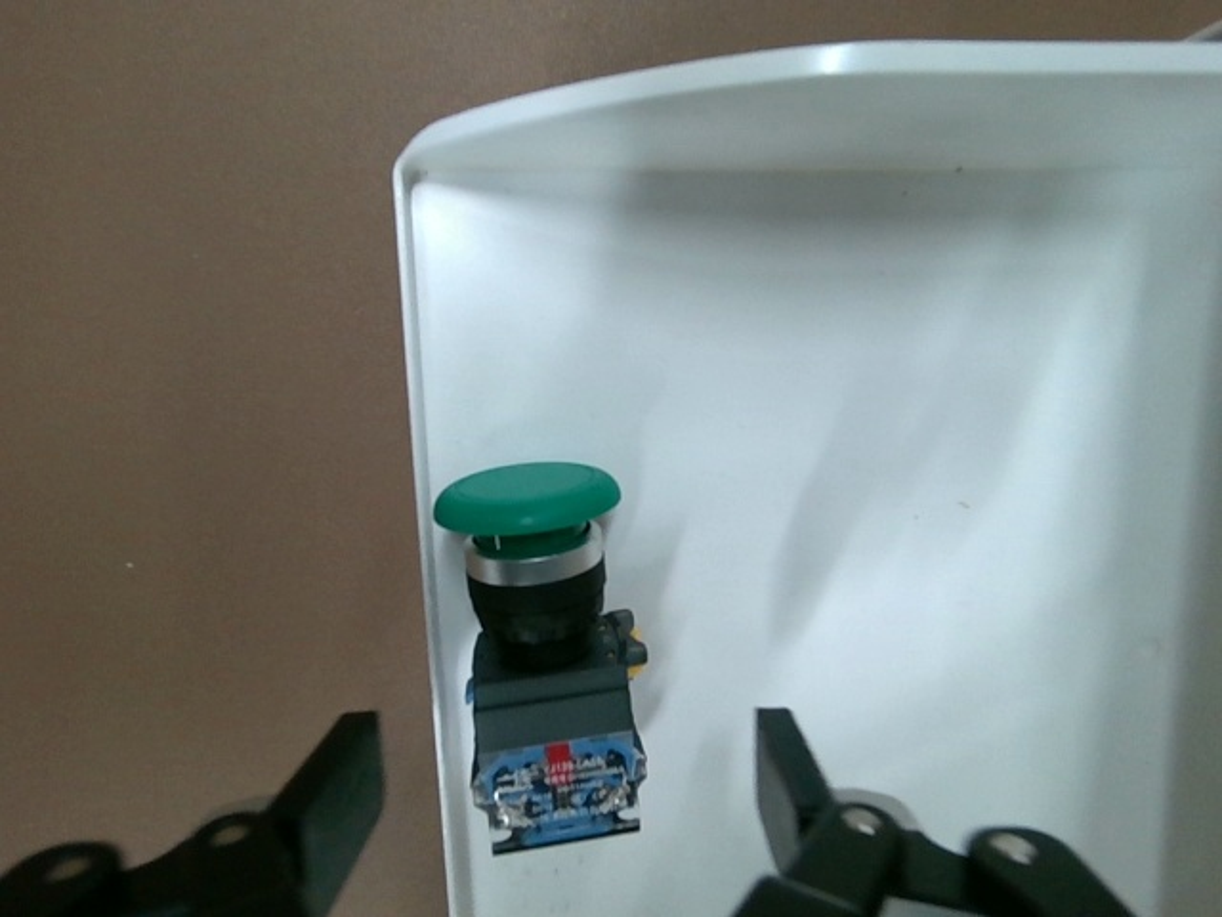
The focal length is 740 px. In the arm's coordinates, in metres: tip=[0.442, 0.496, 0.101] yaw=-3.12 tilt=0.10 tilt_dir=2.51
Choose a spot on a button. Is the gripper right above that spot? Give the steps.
Button: pixel (545, 650)
Spot straight below the gripper: (565, 695)
Offset right in the image ≈ -0.005 m
Offset up in the image ≈ 0.008 m
Image right, in the arm's axes = (cos(yaw), sin(yaw)) = (cos(-3.12), sin(-3.12)) = (-1.000, -0.022)
Image up, in the arm's axes = (-sin(yaw), cos(yaw)) = (0.022, -1.000)
Move = offset right · image right + offset up · image up = -0.005 · (-1.000, -0.022) + 0.008 · (0.022, -1.000) = (0.005, -0.008) m
Goal = tip + move = (0.442, 0.496) + (0.005, -0.008) = (0.447, 0.488) m
Distance to move = √(0.005² + (-0.008)²) = 0.009 m
Lined up (within 0.02 m)? 0.009 < 0.02, so yes
